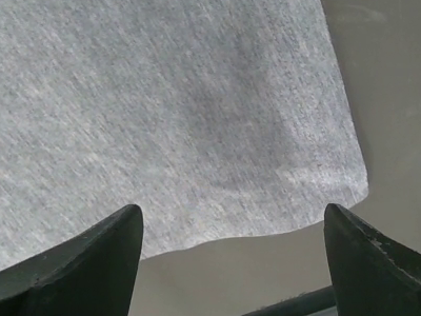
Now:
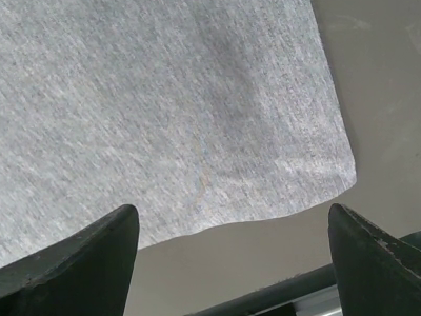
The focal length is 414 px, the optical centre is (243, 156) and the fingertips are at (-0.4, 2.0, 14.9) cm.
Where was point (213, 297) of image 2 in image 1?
out of view
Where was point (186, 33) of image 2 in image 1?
[174, 25]
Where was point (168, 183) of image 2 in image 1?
[158, 194]
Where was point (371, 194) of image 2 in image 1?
[385, 208]
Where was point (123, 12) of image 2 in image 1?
[102, 0]
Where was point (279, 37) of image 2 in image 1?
[281, 30]
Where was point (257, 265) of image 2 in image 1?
[257, 284]
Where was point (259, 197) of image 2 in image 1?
[258, 211]
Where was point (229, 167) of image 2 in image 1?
[225, 177]
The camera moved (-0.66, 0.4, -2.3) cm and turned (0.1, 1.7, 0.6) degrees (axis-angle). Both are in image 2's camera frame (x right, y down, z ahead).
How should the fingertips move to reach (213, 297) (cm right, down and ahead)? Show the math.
Match in image 1: out of view, so can't triangulate
Depth: about 26.2 cm
Right of the camera = (x - centre x) * depth / focal length = (213 - 243) * 26.2 / 414 = -1.9 cm
Down from the camera = (y - centre y) * depth / focal length = (297 - 156) * 26.2 / 414 = 8.9 cm
From the fingertips = (right, down, depth) - fingertips = (-1.9, 8.9, 26.2) - (-0.4, 2.0, 14.9) = (-1.5, 6.9, 11.3) cm
Between the fingers? no
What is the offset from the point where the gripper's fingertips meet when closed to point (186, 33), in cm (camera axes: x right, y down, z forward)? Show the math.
Match in image 1: (174, 25)
Lens distortion: small
Corrected for the turn = (174, 25) rotated by (-0.1, -1.7, -0.6) degrees = (160, 26)
Shift in x = 160 - 186 = -26 px
Pixels from centre = 160 - 243 = -83 px
Depth = (focal length * move right - pixels from centre * move ahead) / shift = (414 * (-0.66) - (-83) * (-2.3)) / (-26) = (-273.24 - 190.9) / (-26) = -464.14 / (-26) = 17.9 cm
Right of the camera = (x - centre x) * depth / focal length = (186 - 243) * 17.9 / 414 = -2.5 cm
Down from the camera = (y - centre y) * depth / focal length = (33 - 156) * 17.9 / 414 = -5.3 cm
From the fingertips = (right, down, depth) - fingertips = (-2.5, -5.3, 17.9) - (-0.4, 2.0, 14.9) = (-2.1, -7.3, 3.0) cm
Between the fingers? no
